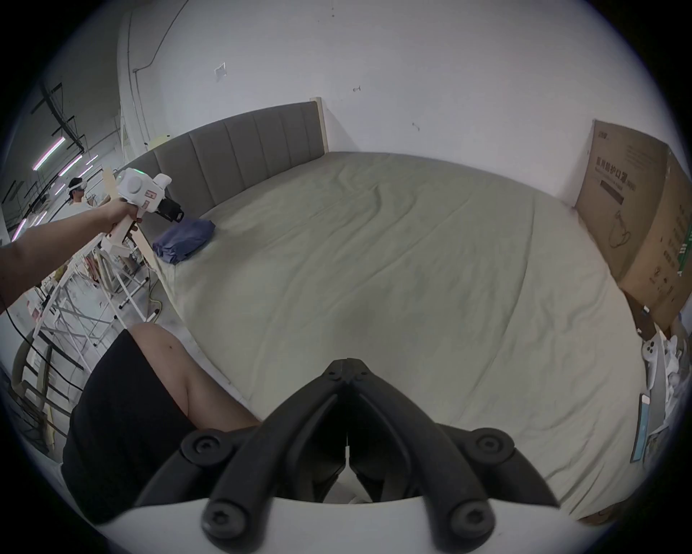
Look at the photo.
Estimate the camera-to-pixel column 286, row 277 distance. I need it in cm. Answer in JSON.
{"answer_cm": 36.3}
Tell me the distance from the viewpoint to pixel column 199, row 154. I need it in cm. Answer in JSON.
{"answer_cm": 58.1}
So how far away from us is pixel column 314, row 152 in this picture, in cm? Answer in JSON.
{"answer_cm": 109.0}
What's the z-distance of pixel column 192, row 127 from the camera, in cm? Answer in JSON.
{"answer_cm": 167.5}
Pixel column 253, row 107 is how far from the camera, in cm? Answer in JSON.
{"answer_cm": 118.9}
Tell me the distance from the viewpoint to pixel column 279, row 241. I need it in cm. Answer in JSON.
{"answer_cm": 45.1}
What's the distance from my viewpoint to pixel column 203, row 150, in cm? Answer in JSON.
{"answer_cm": 58.6}
